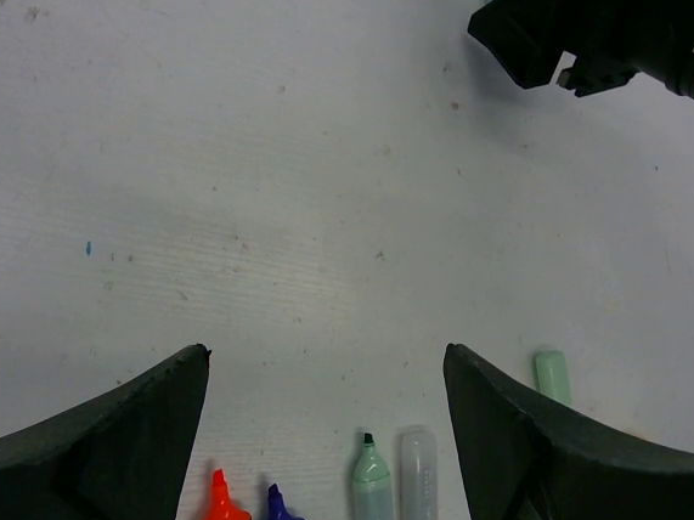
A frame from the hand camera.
Operator: Is it the spot at (609, 345) or the spot at (22, 29) that's closer to the camera?
Robot: the spot at (22, 29)
Operator: Does the spot at (106, 362) lie farther from the camera than the spot at (327, 265)? Answer yes or no.
Robot: no
Operator: Depth reading at the spot at (328, 397) in centimeters? Round it.
Robot: about 27 cm
Operator: Find the distance between the spot at (286, 373) and the camera. [centimeters] Round it.
Robot: about 26 cm
Operator: What's the camera's distance to the spot at (299, 249) in centimeters? Round it.
Robot: about 27 cm
Operator: need distance the spot at (299, 249) to the spot at (106, 362)
[centimeters] Round it.
Robot: about 11 cm
